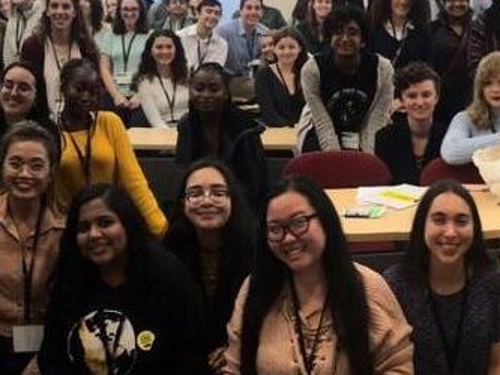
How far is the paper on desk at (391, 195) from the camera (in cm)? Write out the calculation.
Edge pixels: (356, 193), (424, 193)
Real span ≈ 27.4 cm
Apparent span = 424 - 356 = 68 px
Focal length ≈ 820 px
Depth = focal length * real span / apparent span = 820 * 27.4 / 68 = 330.4 cm
